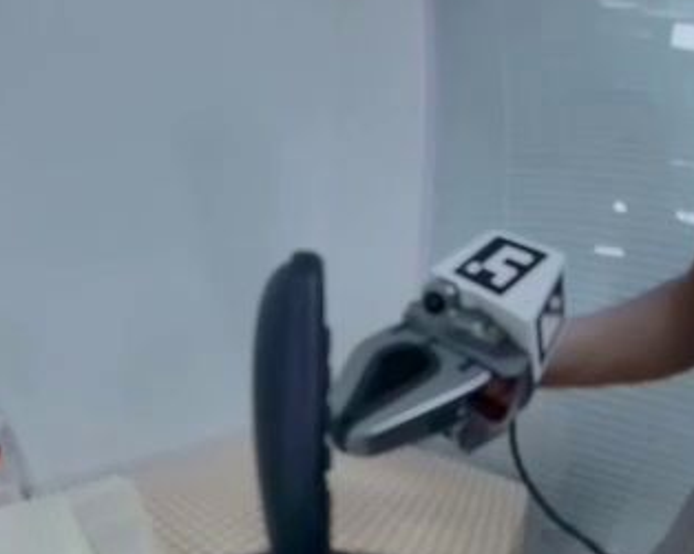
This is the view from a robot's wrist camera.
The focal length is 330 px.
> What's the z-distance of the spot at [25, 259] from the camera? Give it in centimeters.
~36.8 centimeters
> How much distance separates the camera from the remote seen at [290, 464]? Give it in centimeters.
~7.1 centimeters
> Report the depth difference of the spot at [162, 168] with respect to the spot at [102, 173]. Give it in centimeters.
~8.7 centimeters
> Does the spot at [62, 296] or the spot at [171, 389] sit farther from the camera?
The spot at [171, 389]
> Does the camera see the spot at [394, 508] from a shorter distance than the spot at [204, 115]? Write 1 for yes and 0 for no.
1
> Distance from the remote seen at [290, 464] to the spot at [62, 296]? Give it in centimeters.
~53.5 centimeters
